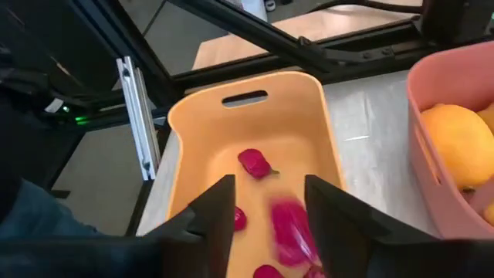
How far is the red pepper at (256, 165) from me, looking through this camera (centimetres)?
Roughly 24.7 centimetres
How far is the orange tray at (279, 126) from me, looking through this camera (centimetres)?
Roughly 26.0 centimetres
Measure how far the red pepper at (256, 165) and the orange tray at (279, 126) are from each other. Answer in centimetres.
Roughly 4.8 centimetres
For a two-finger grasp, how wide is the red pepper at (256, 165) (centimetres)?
Roughly 2.1 centimetres
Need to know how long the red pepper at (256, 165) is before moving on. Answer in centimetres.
Roughly 3.4 centimetres
